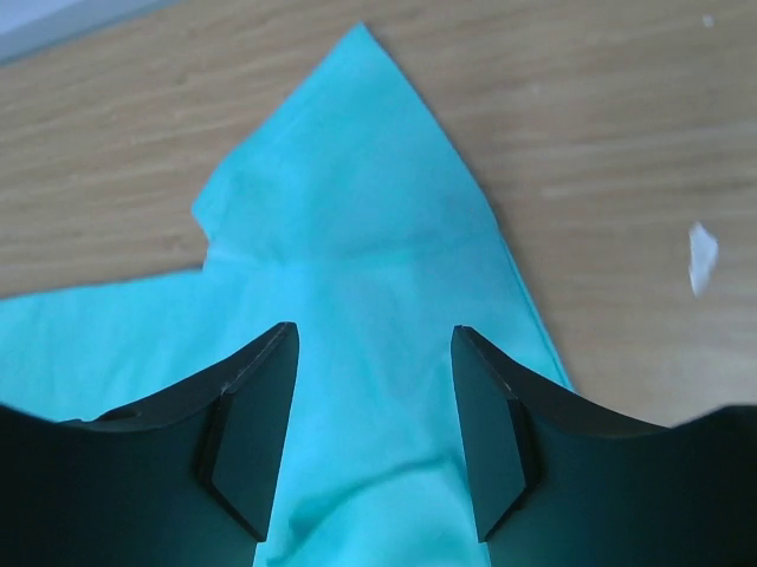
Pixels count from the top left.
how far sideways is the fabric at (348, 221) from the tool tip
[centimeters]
1.6 cm to the left

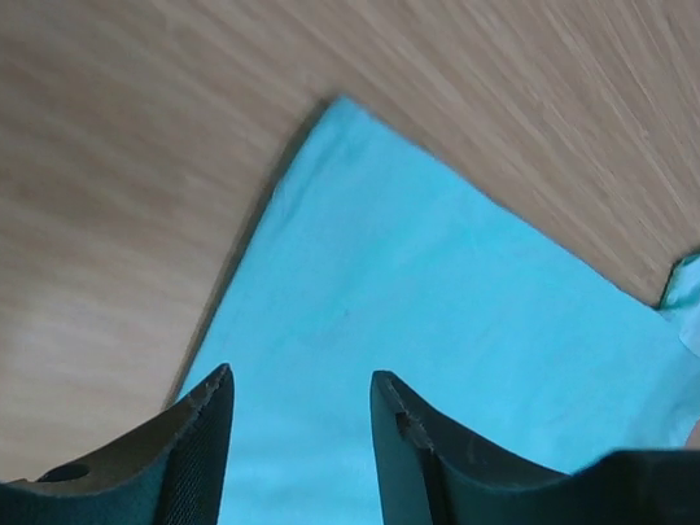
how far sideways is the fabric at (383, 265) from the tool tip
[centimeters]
3.7 cm to the right

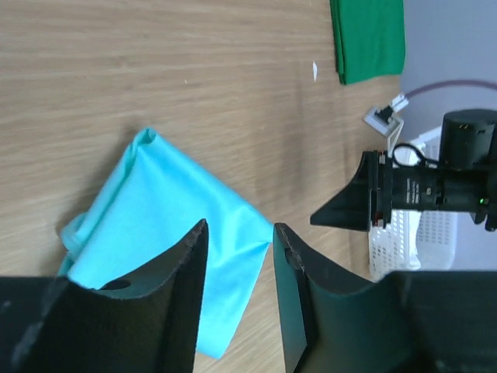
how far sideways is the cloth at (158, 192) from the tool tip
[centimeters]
9.3 cm to the left

